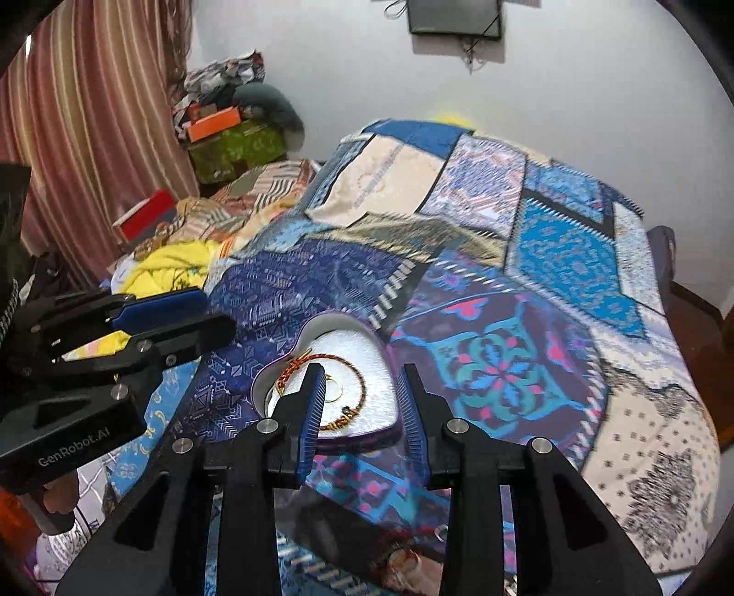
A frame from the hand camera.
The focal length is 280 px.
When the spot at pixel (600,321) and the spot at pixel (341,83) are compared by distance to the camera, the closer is the spot at pixel (600,321).
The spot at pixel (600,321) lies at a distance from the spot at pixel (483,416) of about 9.9 in.
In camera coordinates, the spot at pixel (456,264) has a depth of 10.6 in.
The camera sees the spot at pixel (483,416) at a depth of 7.0 in.
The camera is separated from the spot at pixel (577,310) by 11.0 in.
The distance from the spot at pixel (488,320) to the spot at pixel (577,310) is 7.1 in.
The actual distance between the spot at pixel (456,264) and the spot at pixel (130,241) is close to 46.7 in.
